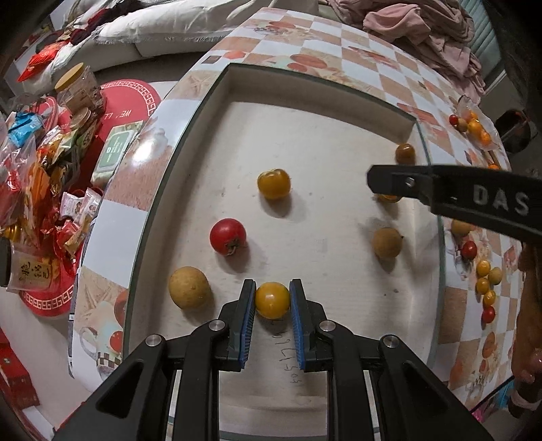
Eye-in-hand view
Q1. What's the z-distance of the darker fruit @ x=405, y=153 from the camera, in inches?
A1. 6.6

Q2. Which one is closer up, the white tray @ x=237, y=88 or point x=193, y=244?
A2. point x=193, y=244

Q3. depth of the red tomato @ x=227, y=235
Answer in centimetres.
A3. 11.9

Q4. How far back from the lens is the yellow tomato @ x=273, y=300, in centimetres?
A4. 10.8

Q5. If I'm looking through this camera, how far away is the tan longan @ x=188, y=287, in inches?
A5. 4.2

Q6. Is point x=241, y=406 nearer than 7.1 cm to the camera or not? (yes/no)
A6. No

